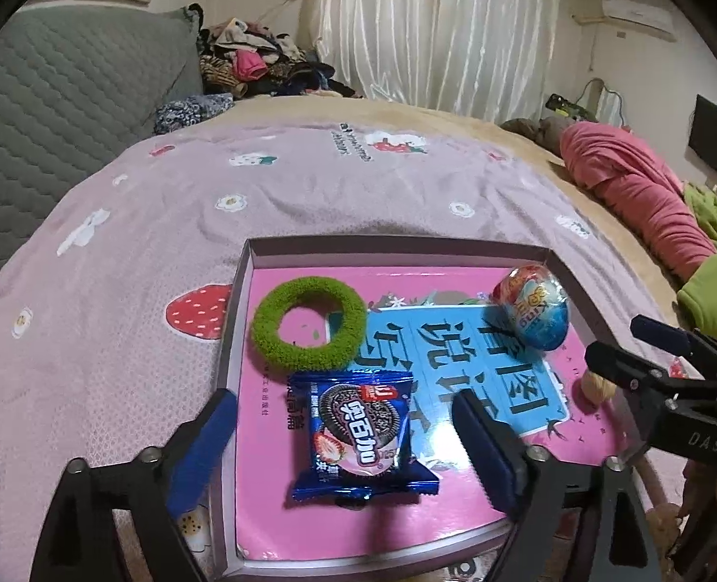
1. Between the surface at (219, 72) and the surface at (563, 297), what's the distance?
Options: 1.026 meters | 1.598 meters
1.598 meters
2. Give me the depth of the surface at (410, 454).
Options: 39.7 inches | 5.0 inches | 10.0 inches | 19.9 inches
5.0 inches
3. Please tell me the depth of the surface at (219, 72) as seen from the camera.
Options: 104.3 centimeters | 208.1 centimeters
104.3 centimeters
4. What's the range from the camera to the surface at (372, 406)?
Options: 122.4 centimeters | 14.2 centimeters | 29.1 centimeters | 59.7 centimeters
14.2 centimeters
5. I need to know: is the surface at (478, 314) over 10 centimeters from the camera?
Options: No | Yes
Yes
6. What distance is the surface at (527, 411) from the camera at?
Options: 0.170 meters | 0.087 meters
0.170 meters
